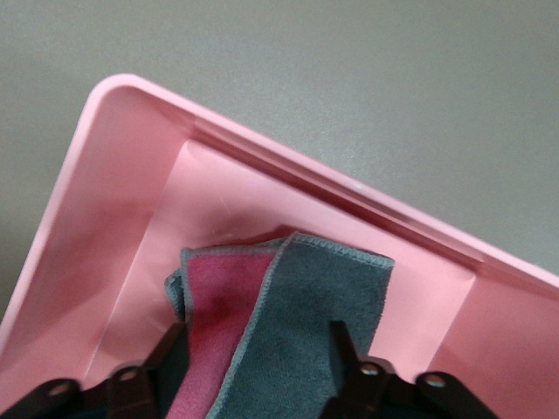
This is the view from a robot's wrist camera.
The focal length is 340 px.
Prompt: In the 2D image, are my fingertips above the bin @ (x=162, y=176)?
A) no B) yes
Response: A) no

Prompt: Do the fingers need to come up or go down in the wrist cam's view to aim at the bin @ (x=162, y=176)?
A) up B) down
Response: A) up

